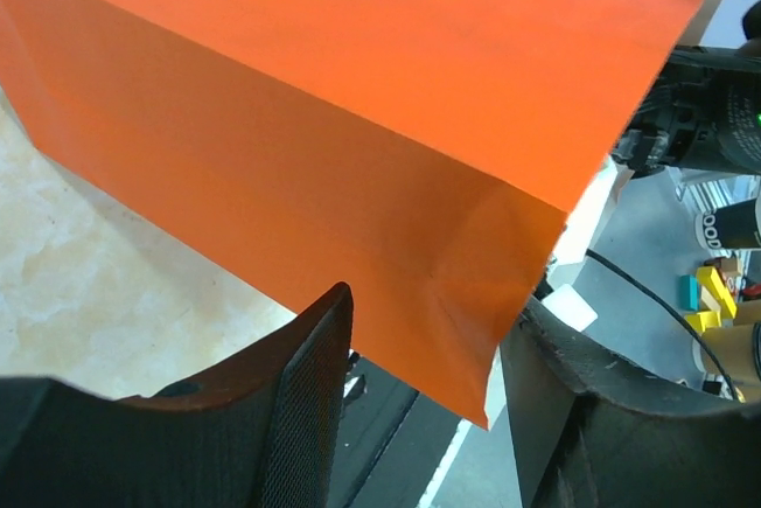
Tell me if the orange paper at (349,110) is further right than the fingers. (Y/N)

N

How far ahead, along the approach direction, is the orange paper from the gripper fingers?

About 9 mm

